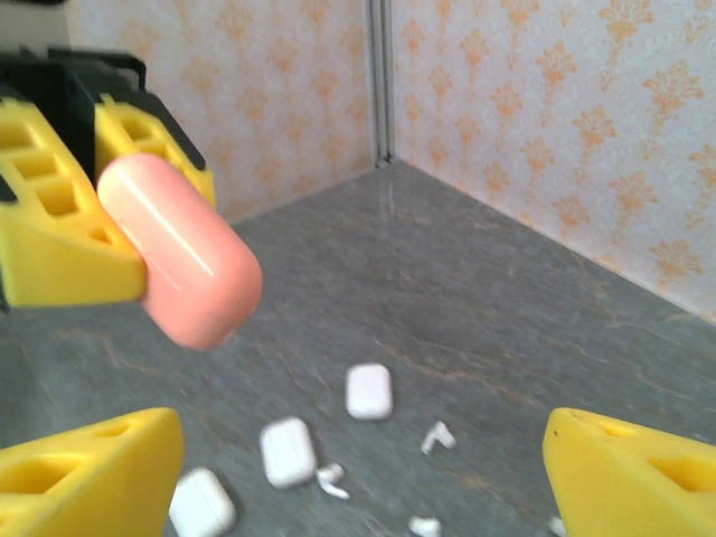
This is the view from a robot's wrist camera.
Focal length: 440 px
Operator: Operator check: the pink case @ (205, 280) left or right of TCP?
Robot: left
Operator: Does the TCP fall short of the pink case after 8 centimetres along its heading?
Robot: no
Operator: in gripper-cam coordinates, is the pink case an up move or a down move?
Robot: up
